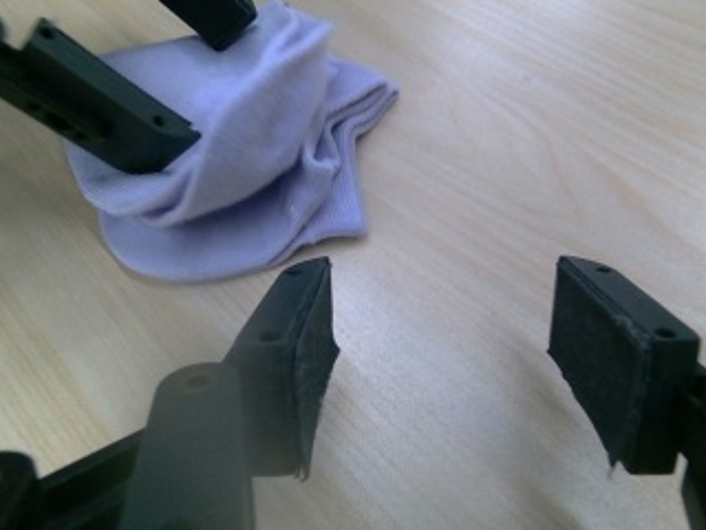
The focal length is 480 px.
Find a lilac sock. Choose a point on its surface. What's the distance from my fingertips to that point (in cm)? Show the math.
Where the fingertips would meet: pixel (438, 292), depth ≈ 11.2 cm
Lilac sock: pixel (296, 89), depth ≈ 13.0 cm
Forward = object depth - fingertip depth = 13.0 - 11.2 = 1.8 cm
Right of the fingertips ≈ -3.7 cm
Down from the fingertips ≈ -5.4 cm
Straight-line distance = √(forward² + right² + down²) = √(1.8² + (-3.7)² + (-5.4)²) = 6.8 cm
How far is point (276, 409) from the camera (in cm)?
7.0
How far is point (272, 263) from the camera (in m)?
0.133
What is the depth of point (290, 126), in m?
0.128
